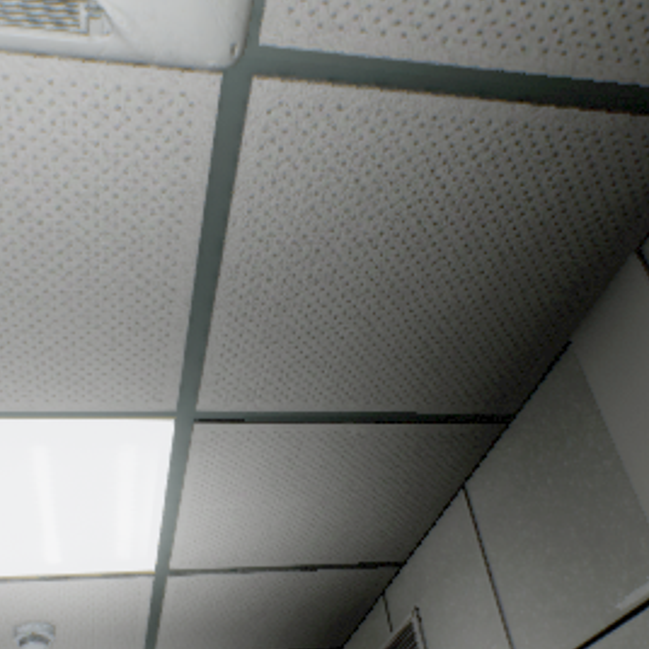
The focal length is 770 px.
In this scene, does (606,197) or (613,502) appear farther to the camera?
(613,502)

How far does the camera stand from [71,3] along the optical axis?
1212mm

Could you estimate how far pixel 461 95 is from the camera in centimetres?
153

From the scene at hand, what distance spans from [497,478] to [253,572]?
3.44 feet

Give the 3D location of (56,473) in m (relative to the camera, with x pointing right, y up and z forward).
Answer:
(-0.79, -0.44, 2.17)

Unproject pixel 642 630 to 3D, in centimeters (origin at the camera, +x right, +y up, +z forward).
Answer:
(74, -72, 177)

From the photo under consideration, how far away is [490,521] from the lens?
97.3 inches

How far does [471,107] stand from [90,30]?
2.25 feet

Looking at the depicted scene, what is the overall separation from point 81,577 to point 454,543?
1378mm

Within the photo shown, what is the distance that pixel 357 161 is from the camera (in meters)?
1.58

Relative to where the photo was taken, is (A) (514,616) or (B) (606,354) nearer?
(B) (606,354)

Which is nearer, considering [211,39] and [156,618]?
[211,39]

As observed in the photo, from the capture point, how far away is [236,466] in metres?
2.30

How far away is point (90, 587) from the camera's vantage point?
2764mm

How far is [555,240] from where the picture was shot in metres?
1.84

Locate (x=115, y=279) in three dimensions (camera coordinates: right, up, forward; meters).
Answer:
(-0.45, 0.08, 1.68)

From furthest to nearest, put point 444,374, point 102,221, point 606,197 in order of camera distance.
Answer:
point 444,374, point 606,197, point 102,221

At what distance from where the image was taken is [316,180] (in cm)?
159

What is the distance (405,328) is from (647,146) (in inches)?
24.7

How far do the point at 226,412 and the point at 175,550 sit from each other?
820 mm

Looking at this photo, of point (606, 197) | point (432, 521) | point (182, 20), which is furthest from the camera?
point (432, 521)

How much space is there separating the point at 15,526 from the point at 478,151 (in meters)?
1.77

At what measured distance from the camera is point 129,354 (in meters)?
1.86
